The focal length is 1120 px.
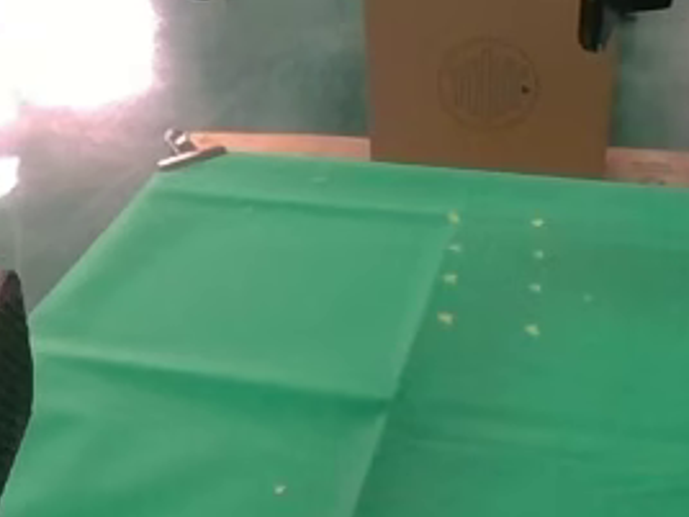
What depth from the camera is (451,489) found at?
0.797 m

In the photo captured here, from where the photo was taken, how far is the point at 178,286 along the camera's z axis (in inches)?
40.13

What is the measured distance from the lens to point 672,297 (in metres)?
0.992

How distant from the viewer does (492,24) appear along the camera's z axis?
6.241 ft

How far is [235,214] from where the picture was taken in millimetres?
1129

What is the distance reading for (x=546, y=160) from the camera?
2.036m

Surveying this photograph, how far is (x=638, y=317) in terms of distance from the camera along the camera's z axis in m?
0.968

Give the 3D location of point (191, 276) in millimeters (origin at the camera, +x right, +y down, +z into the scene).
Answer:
(-142, 17, 1035)

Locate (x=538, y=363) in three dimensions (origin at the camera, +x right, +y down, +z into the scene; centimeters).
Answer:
(15.7, 8.6, 91.6)

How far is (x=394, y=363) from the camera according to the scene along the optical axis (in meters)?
0.918

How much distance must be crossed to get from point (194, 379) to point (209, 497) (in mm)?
136

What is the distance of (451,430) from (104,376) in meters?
0.286

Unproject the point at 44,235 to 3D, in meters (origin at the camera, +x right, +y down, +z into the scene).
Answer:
(-0.721, -0.056, 2.675)

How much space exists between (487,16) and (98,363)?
117.3 centimetres

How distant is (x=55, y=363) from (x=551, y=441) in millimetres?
410

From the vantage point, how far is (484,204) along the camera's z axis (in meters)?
1.129
